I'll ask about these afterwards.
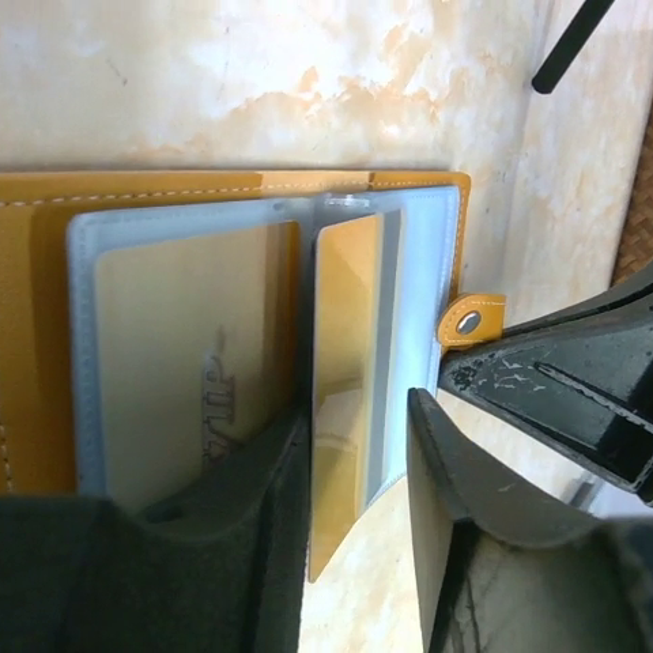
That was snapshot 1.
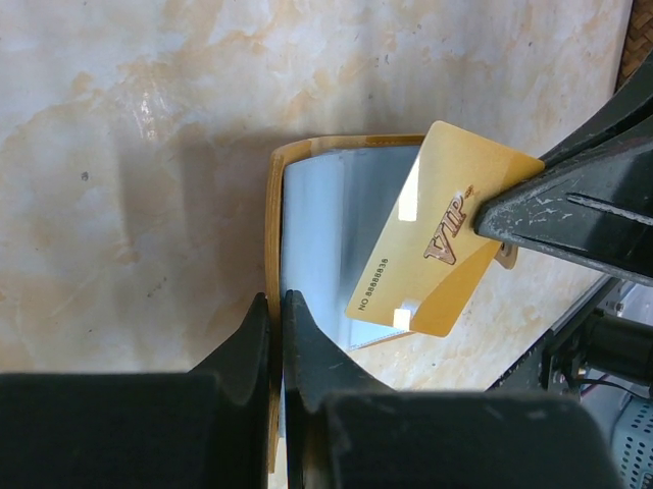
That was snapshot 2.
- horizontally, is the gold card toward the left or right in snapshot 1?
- left
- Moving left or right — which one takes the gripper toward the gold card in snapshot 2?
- right
